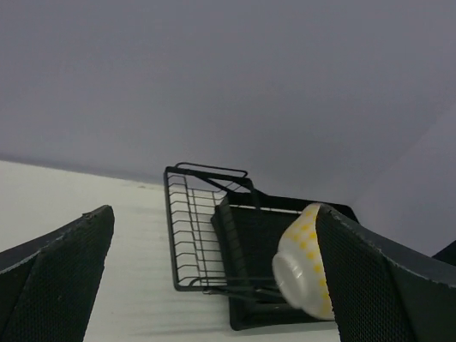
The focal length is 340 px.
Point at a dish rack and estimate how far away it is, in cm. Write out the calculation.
Position in the image: (228, 225)
Endpoints: (238, 170), (241, 328)
Span in pixels = √((241 - 238)² + (328 - 170)²) = 158 px
True span ≈ 33.2 cm
Distance = focal length · true span / span in pixels = 340 · 33.2 / 158 = 71.4 cm
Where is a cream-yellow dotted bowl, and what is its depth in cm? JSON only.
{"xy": [298, 272], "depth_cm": 31.1}
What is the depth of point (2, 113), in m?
0.663
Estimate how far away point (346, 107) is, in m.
0.822
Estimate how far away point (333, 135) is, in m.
0.886
